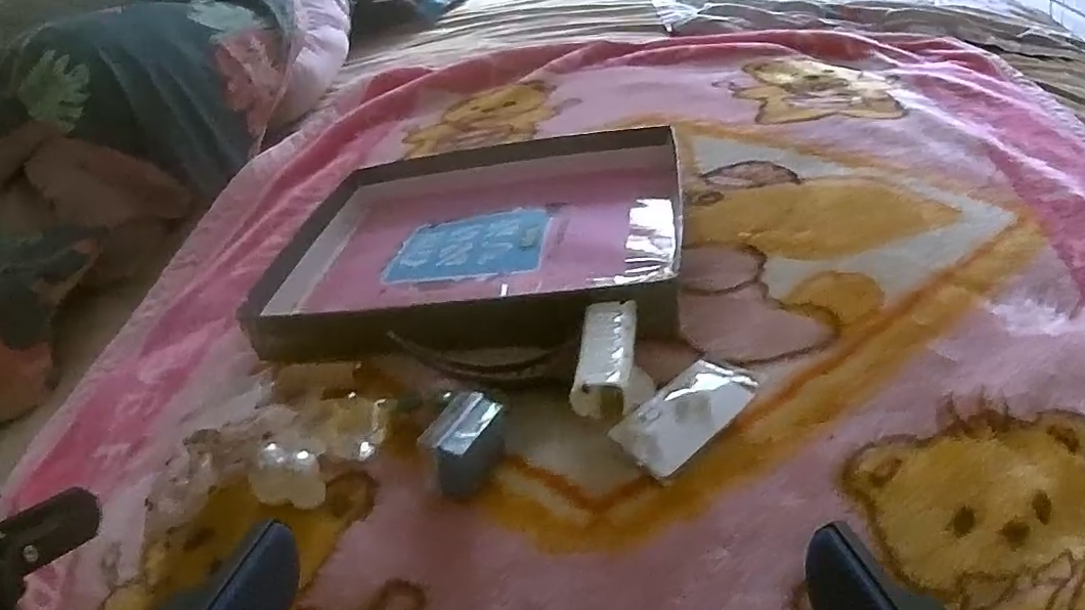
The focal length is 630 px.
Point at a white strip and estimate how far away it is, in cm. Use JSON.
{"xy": [605, 357], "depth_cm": 30.4}
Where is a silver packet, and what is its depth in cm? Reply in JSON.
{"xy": [687, 419], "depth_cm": 28.9}
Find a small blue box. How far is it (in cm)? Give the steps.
Position in the image: (469, 441)
Edges: (436, 478), (498, 401)
Apparent span = √((498 − 436)² + (478 − 401)²) = 99 px
Real span ≈ 4.8 cm
Depth = focal length × real span / apparent span = 630 × 4.8 / 99 = 30.5 cm
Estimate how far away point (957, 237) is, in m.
0.372
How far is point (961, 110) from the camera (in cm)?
52.4
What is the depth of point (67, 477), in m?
0.363
